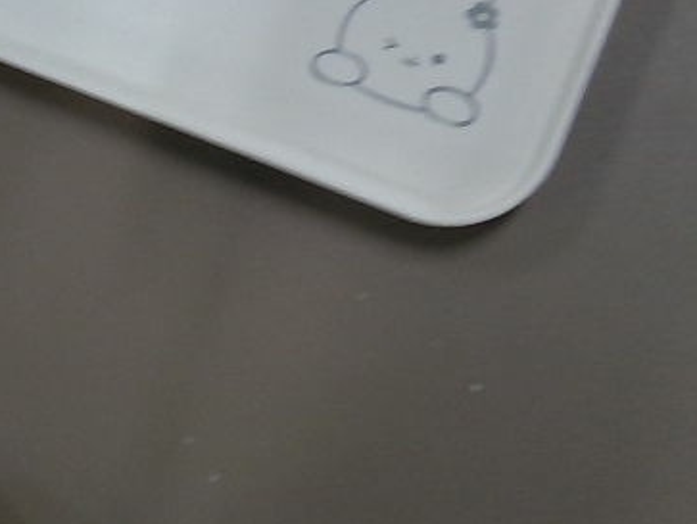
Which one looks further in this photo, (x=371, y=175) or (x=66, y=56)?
(x=66, y=56)

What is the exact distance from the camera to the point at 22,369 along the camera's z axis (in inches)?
12.16

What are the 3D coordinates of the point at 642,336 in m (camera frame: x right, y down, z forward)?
(0.090, 0.023, 0.281)

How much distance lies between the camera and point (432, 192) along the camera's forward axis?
0.295 m

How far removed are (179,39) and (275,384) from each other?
129 mm

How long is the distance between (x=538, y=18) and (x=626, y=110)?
0.043m

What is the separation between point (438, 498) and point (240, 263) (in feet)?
0.324

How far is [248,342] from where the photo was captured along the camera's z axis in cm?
29.9

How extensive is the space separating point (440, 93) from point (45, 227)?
14.9cm

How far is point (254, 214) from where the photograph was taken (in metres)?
0.305

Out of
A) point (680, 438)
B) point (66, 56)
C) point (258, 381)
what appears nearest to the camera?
point (680, 438)

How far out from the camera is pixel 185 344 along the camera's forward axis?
0.302m

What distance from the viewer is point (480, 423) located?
0.285 metres

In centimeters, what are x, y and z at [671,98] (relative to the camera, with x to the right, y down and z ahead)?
(10.4, -5.3, 28.9)

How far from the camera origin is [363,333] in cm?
29.4

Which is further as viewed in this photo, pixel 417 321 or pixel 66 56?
pixel 66 56

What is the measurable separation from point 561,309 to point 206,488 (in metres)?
0.128

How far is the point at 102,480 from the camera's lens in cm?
29.9

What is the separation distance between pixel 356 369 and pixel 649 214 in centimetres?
10.6

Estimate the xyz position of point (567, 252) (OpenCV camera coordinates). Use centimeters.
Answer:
(7.0, -0.3, 28.8)

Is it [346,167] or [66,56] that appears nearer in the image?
[346,167]

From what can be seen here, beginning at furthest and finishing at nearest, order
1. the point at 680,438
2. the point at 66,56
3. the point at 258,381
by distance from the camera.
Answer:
the point at 66,56 > the point at 258,381 > the point at 680,438

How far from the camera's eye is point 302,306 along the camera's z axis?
29.8cm
